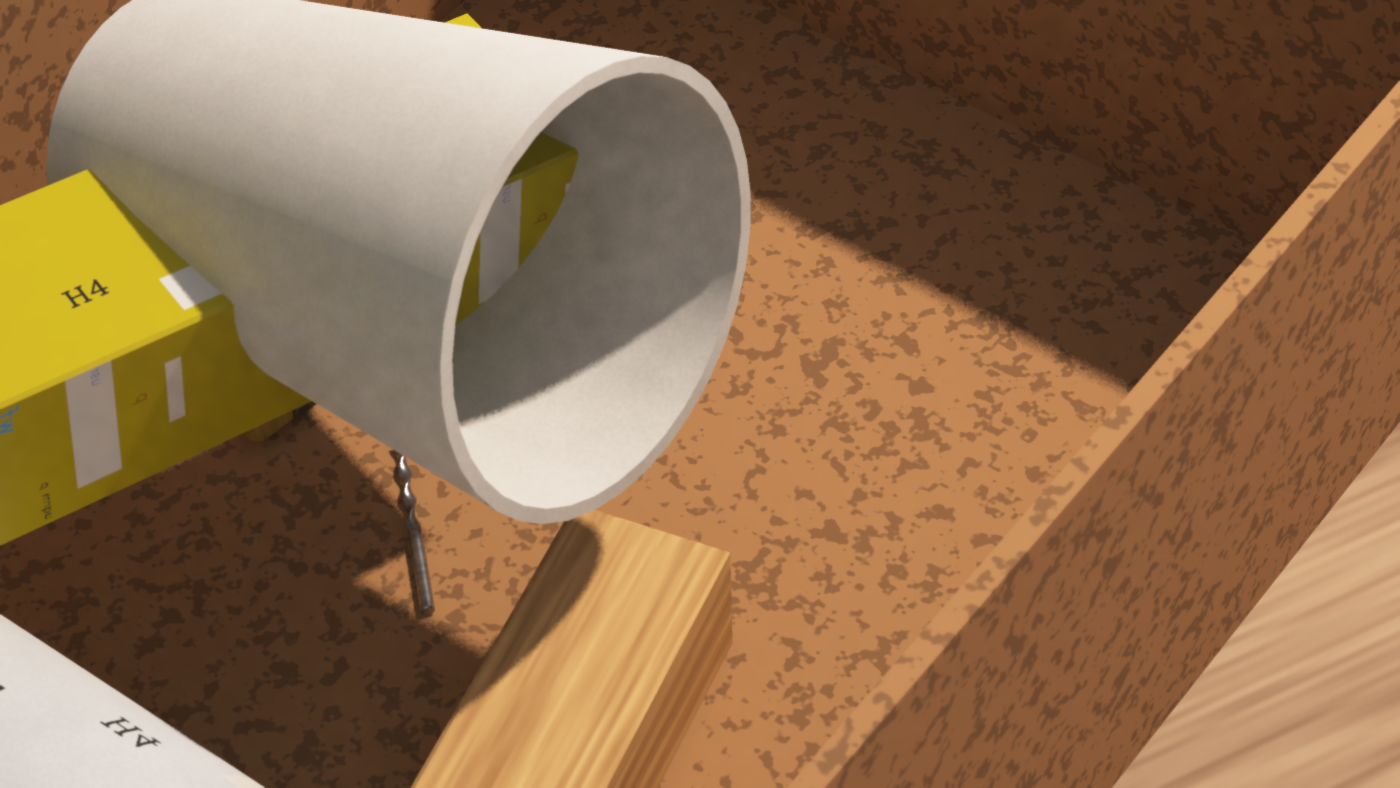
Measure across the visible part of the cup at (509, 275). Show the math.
Actual size ≈ 11.4 cm
Edges: (138, 218), (734, 311)
Size in the image = √((734 - 138)² + (311 - 218)²) = 603 px
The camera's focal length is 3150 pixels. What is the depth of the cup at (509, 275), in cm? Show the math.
Distance = focal length · actual size / size in the image = 3150 · 11.4 / 603 = 59.6 cm
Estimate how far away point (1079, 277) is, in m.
0.722
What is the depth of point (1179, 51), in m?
0.704
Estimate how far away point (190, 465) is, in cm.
69.0
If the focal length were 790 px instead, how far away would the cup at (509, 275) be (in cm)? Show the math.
Distance = focal length · actual size / size in the image = 790 · 11.4 / 603 = 14.9 cm
